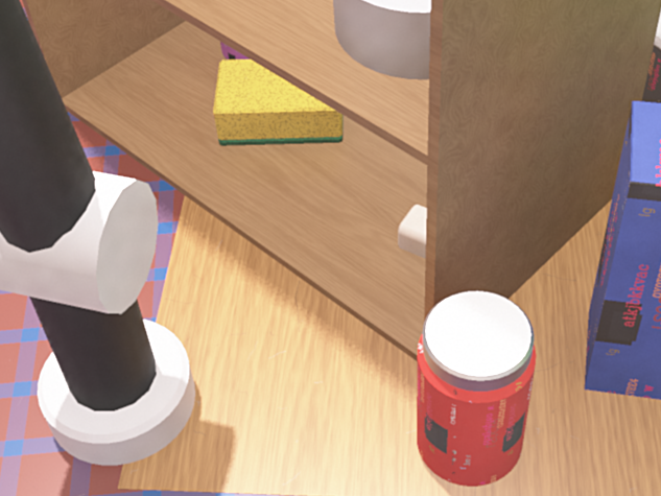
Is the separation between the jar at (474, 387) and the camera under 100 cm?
yes

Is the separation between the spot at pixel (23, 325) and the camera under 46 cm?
no

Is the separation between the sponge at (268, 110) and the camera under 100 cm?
yes

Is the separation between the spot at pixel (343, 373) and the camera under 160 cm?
yes

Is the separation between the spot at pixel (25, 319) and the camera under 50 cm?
no

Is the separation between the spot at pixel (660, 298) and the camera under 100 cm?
yes

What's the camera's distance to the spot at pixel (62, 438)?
68.7 cm

